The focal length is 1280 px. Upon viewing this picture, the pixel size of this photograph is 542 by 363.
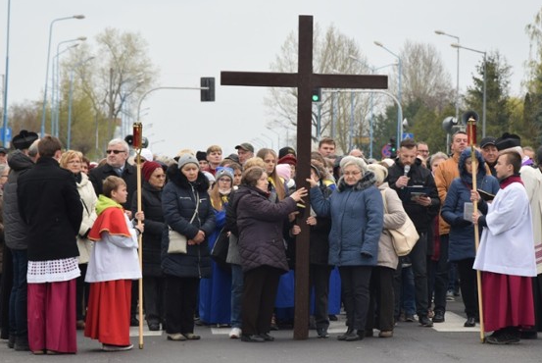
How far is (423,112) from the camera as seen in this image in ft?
256

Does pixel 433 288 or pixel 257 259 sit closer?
pixel 257 259

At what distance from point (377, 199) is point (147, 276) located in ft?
9.48

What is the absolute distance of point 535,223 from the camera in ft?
45.2

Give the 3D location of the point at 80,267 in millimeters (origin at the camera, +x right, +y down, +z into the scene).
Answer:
(-2136, 963, 14440)

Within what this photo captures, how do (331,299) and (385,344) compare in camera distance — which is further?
(331,299)

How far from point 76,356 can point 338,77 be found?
402 cm

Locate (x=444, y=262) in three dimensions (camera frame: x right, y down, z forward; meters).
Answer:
(2.07, 0.97, 15.34)

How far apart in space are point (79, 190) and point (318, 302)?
2933mm

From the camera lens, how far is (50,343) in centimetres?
1236

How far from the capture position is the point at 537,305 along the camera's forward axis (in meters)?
13.8

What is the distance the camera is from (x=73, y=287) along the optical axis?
12.5 metres

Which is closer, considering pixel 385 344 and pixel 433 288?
pixel 385 344

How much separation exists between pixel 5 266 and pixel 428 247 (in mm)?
4999

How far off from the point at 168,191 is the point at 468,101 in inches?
2300

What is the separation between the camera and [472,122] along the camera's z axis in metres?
13.9

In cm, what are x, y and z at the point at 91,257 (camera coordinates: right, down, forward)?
(-178, 75, 1275)

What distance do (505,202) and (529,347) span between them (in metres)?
1.48

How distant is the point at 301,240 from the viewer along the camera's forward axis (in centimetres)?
1352

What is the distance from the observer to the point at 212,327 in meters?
15.1

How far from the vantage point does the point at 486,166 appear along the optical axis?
48.7 feet
